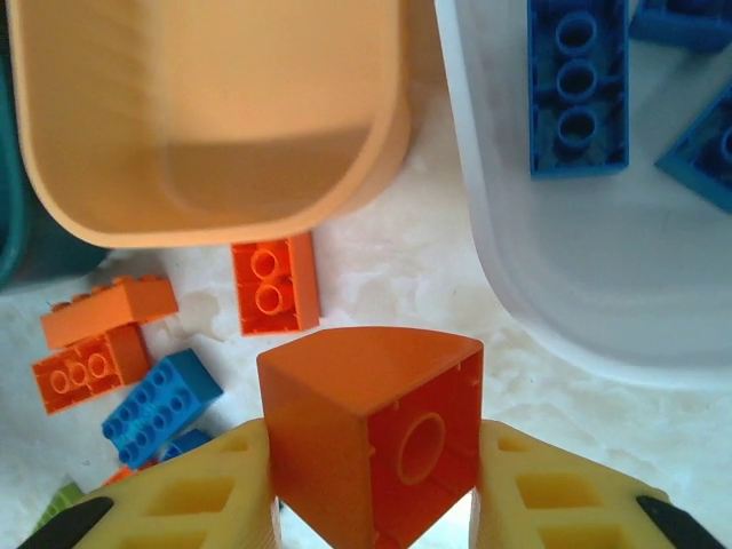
- I want the one farther from the camera, the spot at (341, 303) or the curved orange-red lego at (368, 423).
A) the curved orange-red lego at (368, 423)
B) the spot at (341, 303)
- B
- How far would I have to move to get from the white tub at (595, 275) to the orange tub at (206, 114) in a straight line?
A) 7 cm
B) 20 cm
C) 12 cm
D) 4 cm
- B
- Of the orange tub at (206, 114) and the white tub at (595, 275), which has the smaller depth?
A) the white tub
B) the orange tub
- A
- The spot at (152, 498) or the spot at (325, 232): which one is nearer the camera?
A) the spot at (152, 498)
B) the spot at (325, 232)
- A
- From where the camera sits, does the spot at (247, 291) lie nearer than the spot at (487, 443)?
A) No
B) Yes
- A
- Looking at this photo, what's the depth of the spot at (222, 288)?
A) 105 cm
B) 24 cm
C) 50 cm
D) 222 cm
- B
- Camera-to-spot at (276, 300) range?
A) 21 cm
B) 11 cm
- A
- Determine the distance from the spot at (152, 498) to the curved orange-red lego at (368, 423).
A) 6 cm
B) 9 cm
C) 3 cm
- C
